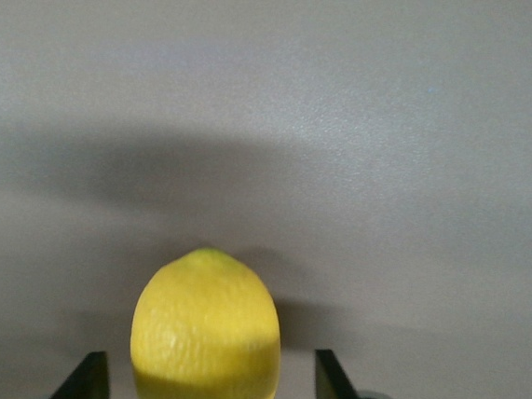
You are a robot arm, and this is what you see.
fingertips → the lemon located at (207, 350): 0.045 m
